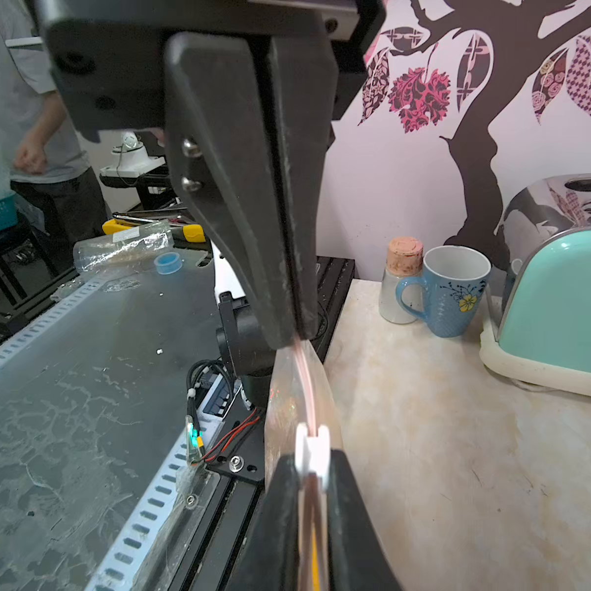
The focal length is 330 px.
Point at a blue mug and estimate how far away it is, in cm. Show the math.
Pixel: (458, 267)
Edge pixels: (423, 265), (476, 308)
Size in the image = sqrt((476 - 423)**2 + (308 - 265)**2) = 68 px
Physical size ~ 8.5 cm
Distance from the camera = focal length * physical size / size in the image = 330 * 8.5 / 68 = 41.2 cm
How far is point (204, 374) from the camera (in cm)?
44.3
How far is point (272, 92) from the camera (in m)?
0.09
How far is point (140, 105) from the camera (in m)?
0.10
